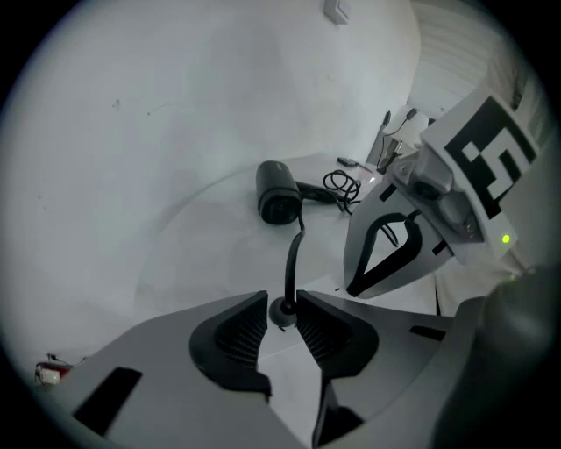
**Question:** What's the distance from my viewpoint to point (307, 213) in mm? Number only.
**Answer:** 267

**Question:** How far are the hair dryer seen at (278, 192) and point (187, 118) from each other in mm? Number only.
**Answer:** 252

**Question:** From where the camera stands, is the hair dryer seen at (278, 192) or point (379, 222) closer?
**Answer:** point (379, 222)

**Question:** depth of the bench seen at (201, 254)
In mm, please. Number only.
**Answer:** 179

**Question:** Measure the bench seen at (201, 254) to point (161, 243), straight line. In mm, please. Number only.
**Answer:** 80

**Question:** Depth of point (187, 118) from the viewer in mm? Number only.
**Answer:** 191

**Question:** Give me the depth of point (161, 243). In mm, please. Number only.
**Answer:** 176

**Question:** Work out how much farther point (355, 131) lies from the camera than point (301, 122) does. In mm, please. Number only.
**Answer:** 181

